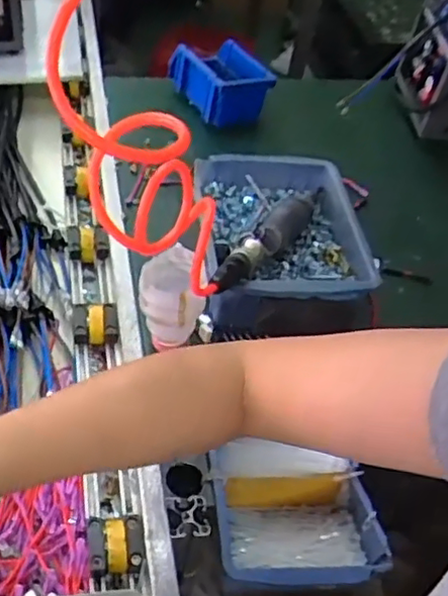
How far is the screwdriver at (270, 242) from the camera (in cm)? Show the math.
Edge pixels: (314, 192), (219, 292)
True size parallel to the image plane ≈ 15.3 cm
Size in the image = √((314 - 219)² + (292 - 192)²) = 138 px
Focal length ≈ 630 px
Depth = focal length × true size / size in the image = 630 × 15.3 / 138 = 69.8 cm
